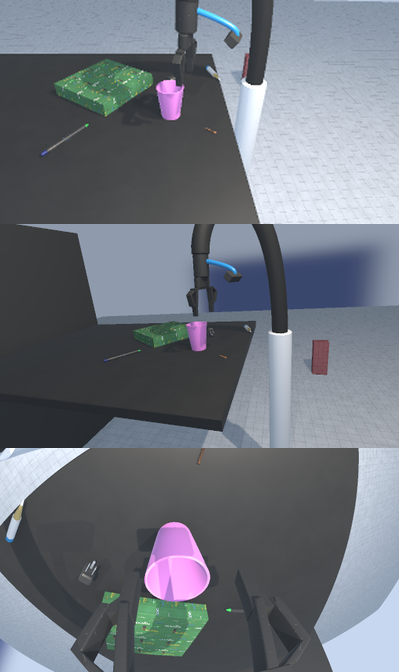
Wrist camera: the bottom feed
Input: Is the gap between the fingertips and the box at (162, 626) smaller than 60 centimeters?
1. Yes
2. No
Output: 1
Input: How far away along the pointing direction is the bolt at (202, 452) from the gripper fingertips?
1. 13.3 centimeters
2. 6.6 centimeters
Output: 1
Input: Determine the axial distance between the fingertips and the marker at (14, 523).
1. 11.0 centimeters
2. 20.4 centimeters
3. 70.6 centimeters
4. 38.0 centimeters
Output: 1
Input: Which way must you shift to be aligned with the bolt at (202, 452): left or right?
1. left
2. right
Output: 2
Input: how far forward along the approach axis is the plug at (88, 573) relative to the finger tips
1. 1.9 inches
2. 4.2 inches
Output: 2
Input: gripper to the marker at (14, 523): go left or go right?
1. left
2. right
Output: 1
